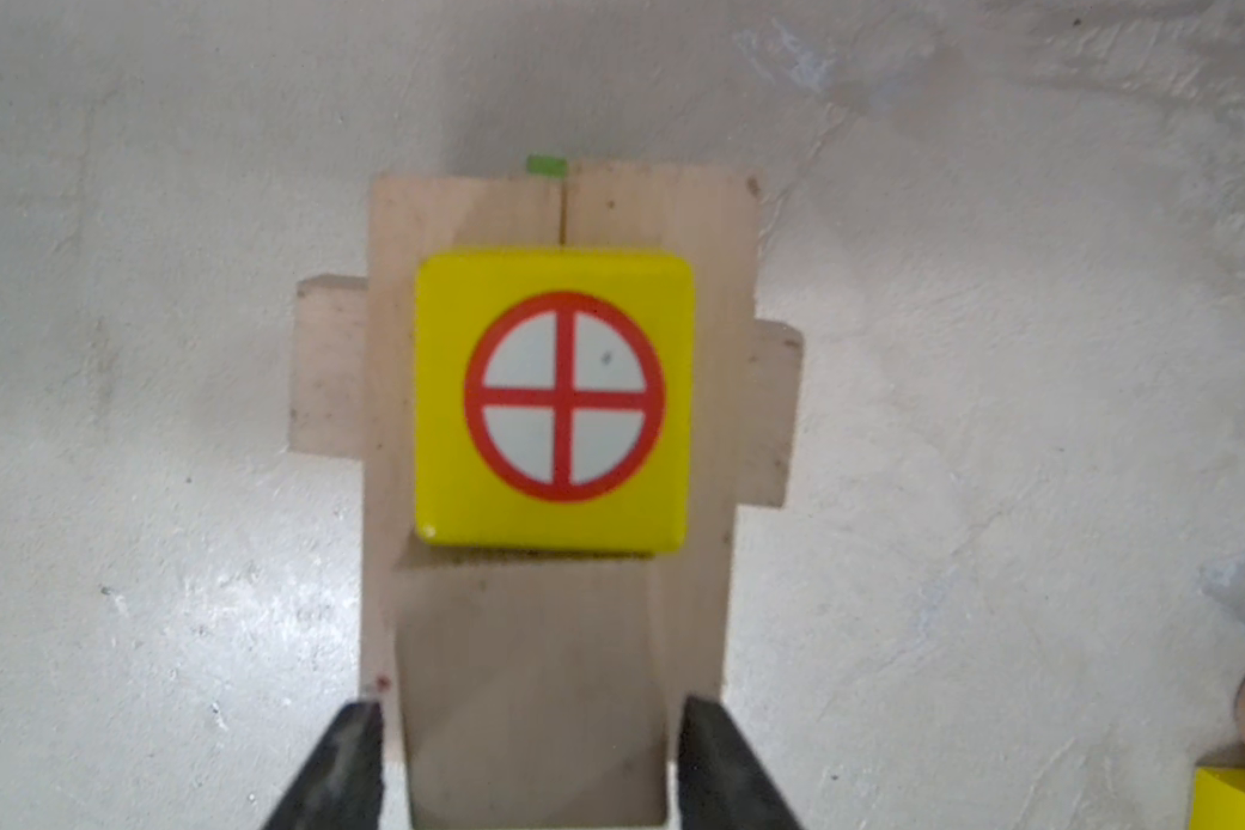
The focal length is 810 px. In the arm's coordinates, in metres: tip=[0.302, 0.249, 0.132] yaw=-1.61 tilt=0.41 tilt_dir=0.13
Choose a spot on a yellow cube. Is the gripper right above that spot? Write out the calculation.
Yellow cube: at (557, 334)
Going straight down, the gripper lands at: (523, 764)
Gap right in the image: about 0.004 m
Gap up in the image: about 0.048 m
Image right, in the arm's axes = (cos(yaw), sin(yaw)) = (cos(-1.61), sin(-1.61)) = (-0.039, -0.999)
Image up, in the arm's axes = (-sin(yaw), cos(yaw)) = (0.999, -0.039)
Move = gap right * image right + gap up * image up = 0.004 * (-0.039, -0.999) + 0.048 * (0.999, -0.039) = (0.048, -0.006) m
Goal = tip + move = (0.302, 0.249) + (0.048, -0.006) = (0.350, 0.243) m
Length of the move = sqrt(0.048^2 + (-0.006)^2) = 0.048 m
Lined up (within 0.02 m)? 0.048 >= 0.02, so no
